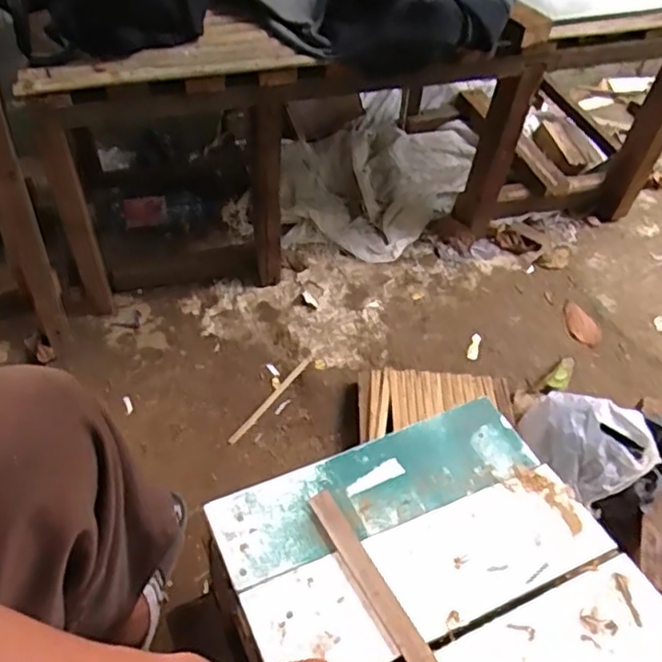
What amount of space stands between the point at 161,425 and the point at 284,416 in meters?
0.198

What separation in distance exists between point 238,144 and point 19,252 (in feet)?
2.807

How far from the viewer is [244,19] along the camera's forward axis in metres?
1.009

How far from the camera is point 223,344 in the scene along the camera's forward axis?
1154mm

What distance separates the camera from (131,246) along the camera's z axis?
4.388ft

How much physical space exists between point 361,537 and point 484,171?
3.209ft

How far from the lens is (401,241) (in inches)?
54.47

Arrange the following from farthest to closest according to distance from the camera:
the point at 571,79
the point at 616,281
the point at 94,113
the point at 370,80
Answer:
the point at 571,79, the point at 616,281, the point at 370,80, the point at 94,113

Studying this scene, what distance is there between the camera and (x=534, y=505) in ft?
1.854

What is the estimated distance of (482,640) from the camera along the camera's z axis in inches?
18.74

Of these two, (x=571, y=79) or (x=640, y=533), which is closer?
(x=640, y=533)

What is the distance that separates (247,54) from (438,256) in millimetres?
616

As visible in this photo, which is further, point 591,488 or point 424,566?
point 591,488

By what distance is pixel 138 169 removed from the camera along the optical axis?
1.378 meters

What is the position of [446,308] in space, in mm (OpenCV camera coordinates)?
(218, -46, 1248)

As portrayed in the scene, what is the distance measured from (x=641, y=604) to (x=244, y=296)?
0.864 meters

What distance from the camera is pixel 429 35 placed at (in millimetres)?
888

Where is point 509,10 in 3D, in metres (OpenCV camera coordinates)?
(0.274, -0.494, 0.971)

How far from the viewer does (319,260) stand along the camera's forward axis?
52.49 inches

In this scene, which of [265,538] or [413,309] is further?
[413,309]

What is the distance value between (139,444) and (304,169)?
2.575 ft

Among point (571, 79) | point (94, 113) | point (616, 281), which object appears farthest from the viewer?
point (571, 79)

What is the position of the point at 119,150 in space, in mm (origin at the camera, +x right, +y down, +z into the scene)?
(-532, -455, 1542)
